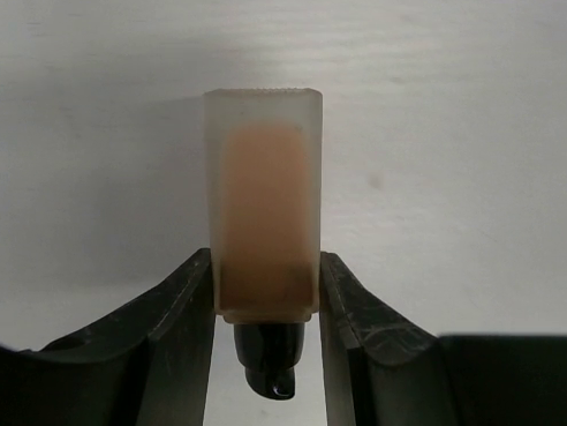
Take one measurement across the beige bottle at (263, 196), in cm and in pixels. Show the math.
Physical span ≈ 6.7 cm
Edge pixels: (263, 90), (263, 322)
Span in the image = 322 - 90 = 232 px
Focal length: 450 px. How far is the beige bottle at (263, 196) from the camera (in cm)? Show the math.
Depth = focal length × physical span / span in the image = 450 × 6.7 / 232 = 13.0 cm
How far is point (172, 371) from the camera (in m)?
0.087
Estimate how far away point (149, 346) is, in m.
0.074
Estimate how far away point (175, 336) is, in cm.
9.0
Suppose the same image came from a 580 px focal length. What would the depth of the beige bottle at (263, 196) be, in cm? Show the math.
Depth = focal length × physical span / span in the image = 580 × 6.7 / 232 = 16.8 cm
